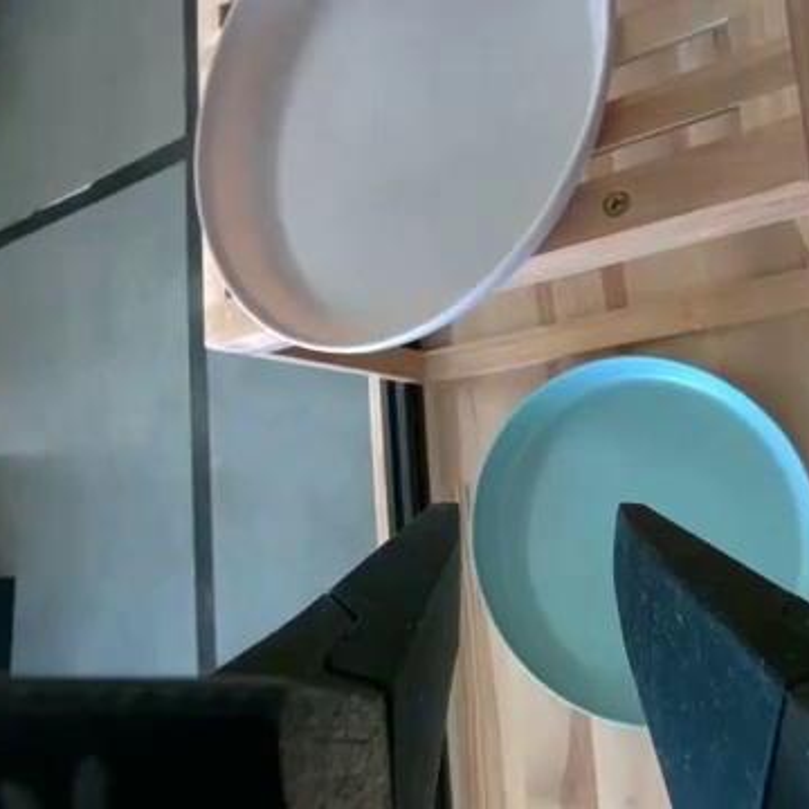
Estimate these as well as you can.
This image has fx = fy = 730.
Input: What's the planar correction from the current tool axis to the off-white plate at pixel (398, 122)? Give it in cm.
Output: 4.2 centimeters left / 6.4 centimeters up
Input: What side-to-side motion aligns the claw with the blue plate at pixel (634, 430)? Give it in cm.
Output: 7.2 centimeters right
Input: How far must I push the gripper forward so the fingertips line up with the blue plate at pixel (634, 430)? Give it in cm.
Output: ~27.0 centimeters
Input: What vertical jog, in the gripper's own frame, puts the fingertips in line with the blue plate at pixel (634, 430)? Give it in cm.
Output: 8.9 centimeters down
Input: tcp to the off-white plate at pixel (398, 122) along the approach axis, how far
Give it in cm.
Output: ~20.1 centimeters
